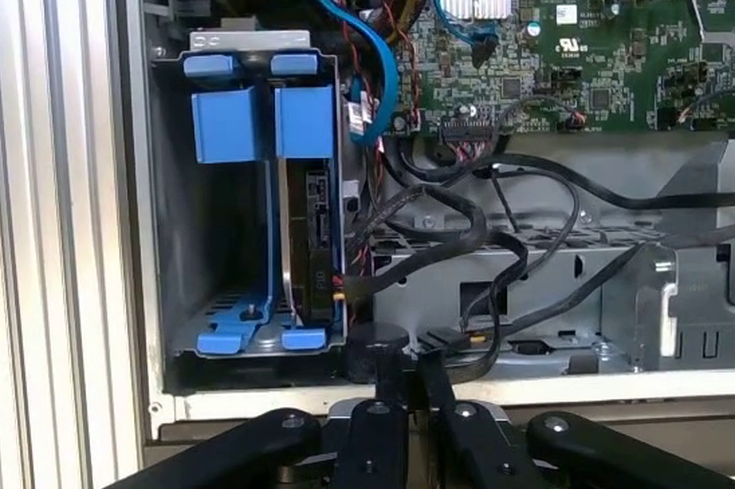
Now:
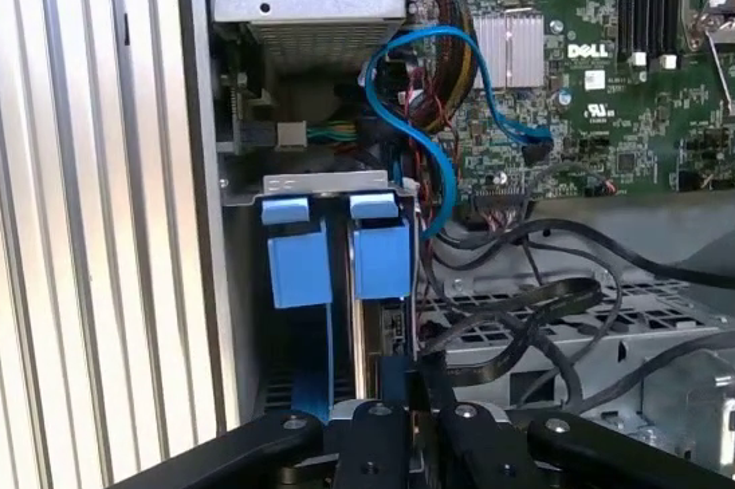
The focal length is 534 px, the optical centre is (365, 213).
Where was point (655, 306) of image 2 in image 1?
[626, 236]
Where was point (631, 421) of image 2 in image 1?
[587, 339]
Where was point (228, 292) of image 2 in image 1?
[150, 139]
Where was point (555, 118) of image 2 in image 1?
[526, 52]
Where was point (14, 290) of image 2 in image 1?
out of view
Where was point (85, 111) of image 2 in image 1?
[72, 41]
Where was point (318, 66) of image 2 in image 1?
out of view
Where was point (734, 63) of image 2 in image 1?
[713, 0]
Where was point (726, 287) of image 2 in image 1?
[690, 206]
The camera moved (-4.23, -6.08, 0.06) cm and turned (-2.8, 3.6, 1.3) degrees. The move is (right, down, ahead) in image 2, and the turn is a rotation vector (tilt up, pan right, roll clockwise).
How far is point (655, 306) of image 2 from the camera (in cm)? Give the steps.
Match in image 1: (626, 236)
Lens distortion: small
Without the rotation = (626, 236) rotated by (2.8, -3.6, -1.3) degrees = (586, 204)
Shift in y = 204 - 306 = -102 px
Pixels from centre = 204 - 213 = -9 px
Depth = (focal length * move down - pixels from centre * move ahead) / shift = (534 * (-6.08) - (-9) * 0.06) / (-102) = (-3246.72 - (-0.54)) / (-102) = -3246.18 / (-102) = 31.8 cm
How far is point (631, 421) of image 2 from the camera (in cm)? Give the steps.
Match in image 1: (587, 339)
Lens distortion: small
Without the rotation = (587, 339) rotated by (2.8, -3.6, -1.3) degrees = (549, 305)
Shift in y = 305 - 421 = -116 px
Pixels from centre = 305 - 213 = 92 px
Depth = (focal length * move down - pixels from centre * move ahead) / shift = (534 * (-6.08) - 92 * 0.06) / (-116) = (-3246.72 - 5.52) / (-116) = -3252.24 / (-116) = 28.0 cm
